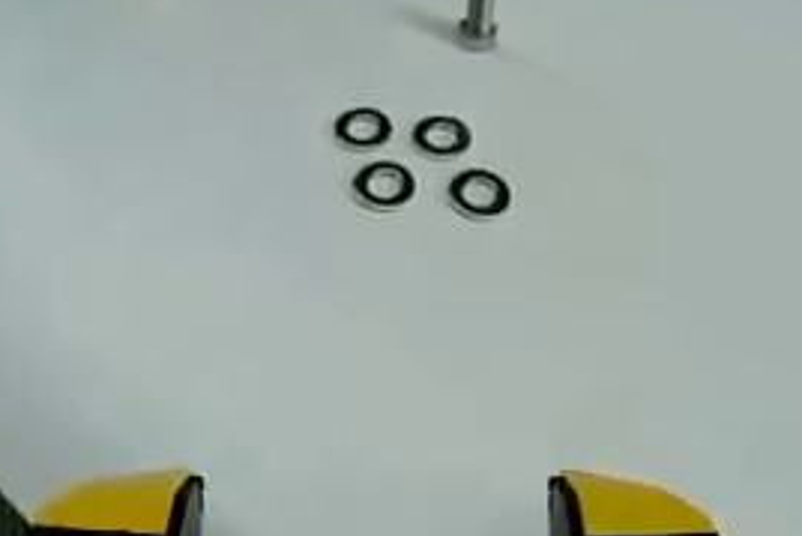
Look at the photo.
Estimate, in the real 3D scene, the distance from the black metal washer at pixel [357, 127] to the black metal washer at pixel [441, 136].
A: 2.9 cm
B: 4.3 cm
A
